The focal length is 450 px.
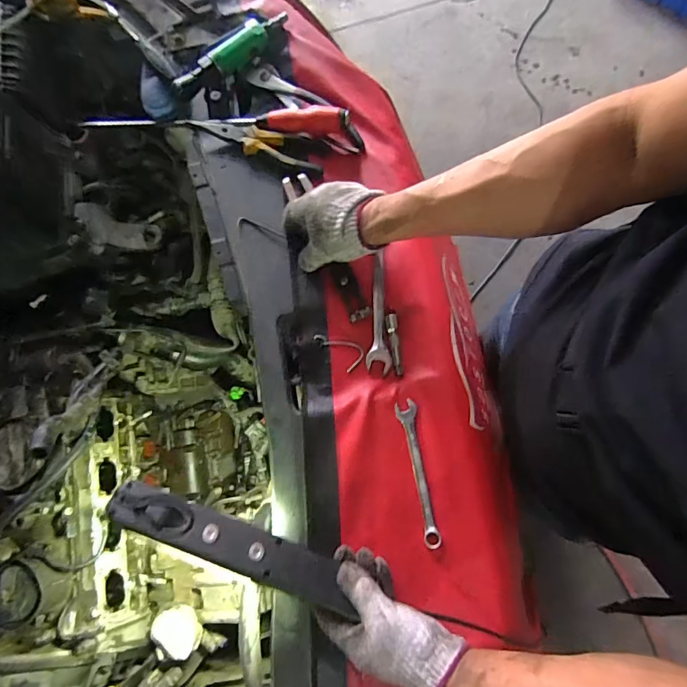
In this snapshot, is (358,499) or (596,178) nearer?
(596,178)

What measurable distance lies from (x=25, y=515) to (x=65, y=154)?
56.4 centimetres

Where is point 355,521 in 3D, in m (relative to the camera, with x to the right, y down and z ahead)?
(0.014, 0.202, 0.508)

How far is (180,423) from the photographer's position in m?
0.941

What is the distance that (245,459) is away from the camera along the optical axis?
1.074 metres

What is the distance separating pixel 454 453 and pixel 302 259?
0.983 ft

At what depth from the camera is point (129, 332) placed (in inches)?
30.08

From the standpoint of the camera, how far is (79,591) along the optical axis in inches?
24.41

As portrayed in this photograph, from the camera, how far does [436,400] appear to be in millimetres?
547

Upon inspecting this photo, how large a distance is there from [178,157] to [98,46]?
0.223 meters

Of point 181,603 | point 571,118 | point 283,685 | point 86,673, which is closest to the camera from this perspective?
point 571,118

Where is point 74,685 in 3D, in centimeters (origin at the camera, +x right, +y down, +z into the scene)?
(-35.2, 44.8, 58.3)

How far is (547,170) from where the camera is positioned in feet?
1.252

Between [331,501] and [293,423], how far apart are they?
3.87 inches

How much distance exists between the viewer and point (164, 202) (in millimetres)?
916

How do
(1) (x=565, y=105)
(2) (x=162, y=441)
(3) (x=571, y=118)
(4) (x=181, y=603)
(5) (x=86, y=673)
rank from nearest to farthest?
(3) (x=571, y=118) < (5) (x=86, y=673) < (4) (x=181, y=603) < (2) (x=162, y=441) < (1) (x=565, y=105)

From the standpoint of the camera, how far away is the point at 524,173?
1.280ft

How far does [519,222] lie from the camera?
419 millimetres

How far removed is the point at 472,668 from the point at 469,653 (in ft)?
0.067

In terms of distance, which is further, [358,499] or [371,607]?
[358,499]

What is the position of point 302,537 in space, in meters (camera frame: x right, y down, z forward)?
(-0.046, 0.215, 0.494)

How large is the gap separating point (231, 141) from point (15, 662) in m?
0.732

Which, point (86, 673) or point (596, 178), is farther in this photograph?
point (86, 673)
